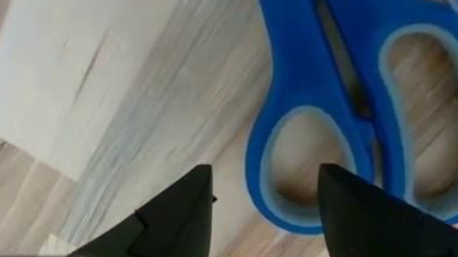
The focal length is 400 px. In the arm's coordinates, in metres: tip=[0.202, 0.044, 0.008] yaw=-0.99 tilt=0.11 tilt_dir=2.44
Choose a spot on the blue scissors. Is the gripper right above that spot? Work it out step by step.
Blue scissors: pixel (389, 140)
Going straight down, the gripper lands at: (269, 160)
Offset right in the image ≈ 0.034 m
Offset up in the image ≈ 0.009 m
Image right, in the arm's axes = (cos(yaw), sin(yaw)) = (cos(-0.99), sin(-0.99)) = (0.549, -0.836)
Image up, in the arm's axes = (-sin(yaw), cos(yaw)) = (0.836, 0.549)
Move = offset right × image right + offset up × image up = 0.034 × (0.549, -0.836) + 0.009 × (0.836, 0.549) = (0.026, -0.023) m
Goal = tip + move = (0.202, 0.044) + (0.026, -0.023) = (0.228, 0.021) m
Length of the move = √(0.026² + (-0.023)²) = 0.035 m
Lined up (within 0.02 m)? 0.035 ≥ 0.02, so no
